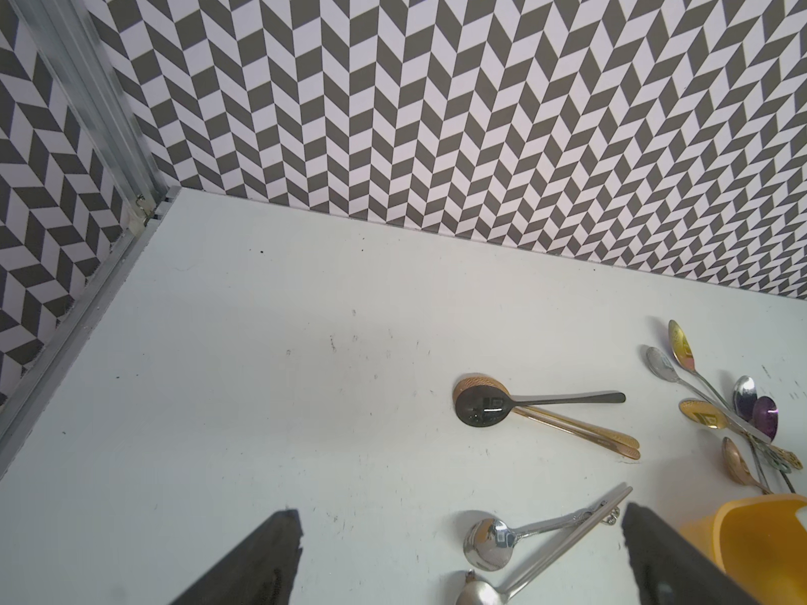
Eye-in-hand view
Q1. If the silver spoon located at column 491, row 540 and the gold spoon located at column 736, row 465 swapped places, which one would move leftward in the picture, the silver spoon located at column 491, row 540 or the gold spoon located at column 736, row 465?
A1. The gold spoon.

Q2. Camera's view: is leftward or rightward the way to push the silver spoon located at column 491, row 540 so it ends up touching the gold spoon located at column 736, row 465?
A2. Rightward.

